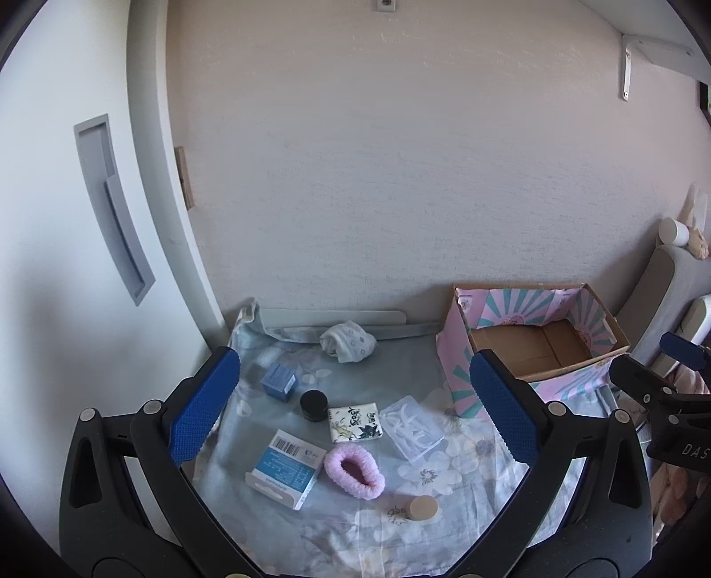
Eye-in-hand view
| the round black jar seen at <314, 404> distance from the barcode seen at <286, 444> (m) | 0.066 |
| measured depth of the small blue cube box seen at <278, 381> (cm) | 33.5 |
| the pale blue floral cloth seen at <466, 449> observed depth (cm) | 27.8 |
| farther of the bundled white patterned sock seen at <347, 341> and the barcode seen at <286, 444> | bundled white patterned sock |
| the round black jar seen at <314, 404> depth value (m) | 0.319 |
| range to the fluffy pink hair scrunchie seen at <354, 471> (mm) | 252 |
